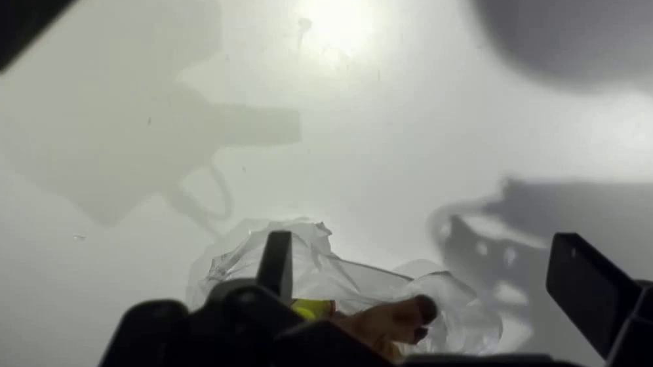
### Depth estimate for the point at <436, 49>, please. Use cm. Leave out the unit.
46.4

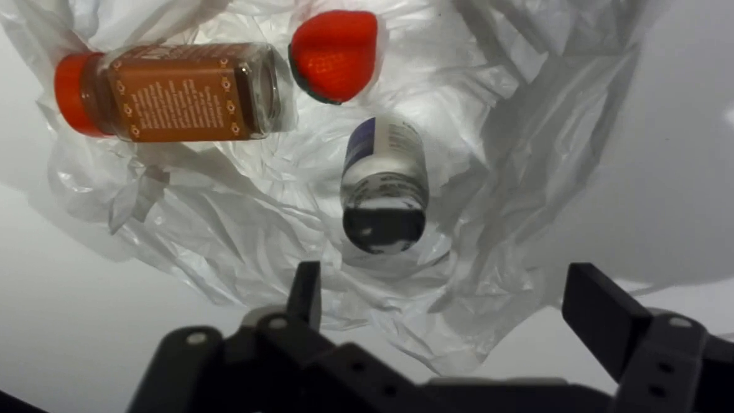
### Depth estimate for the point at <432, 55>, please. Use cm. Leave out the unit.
24.3

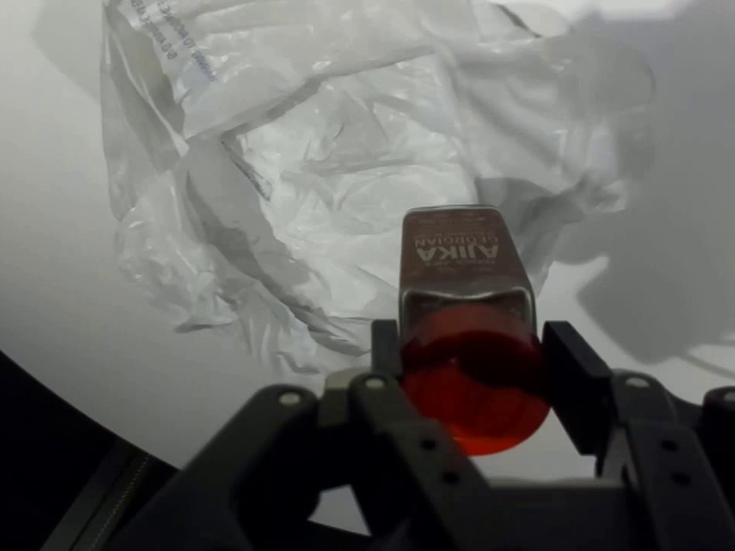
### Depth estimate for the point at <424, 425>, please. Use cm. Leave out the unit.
10.2

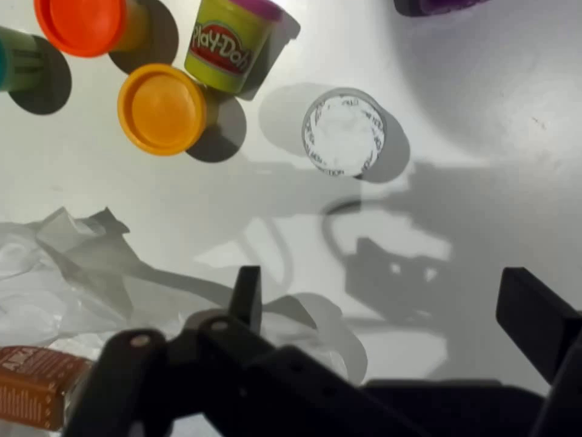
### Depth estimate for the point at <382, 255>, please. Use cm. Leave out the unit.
31.8

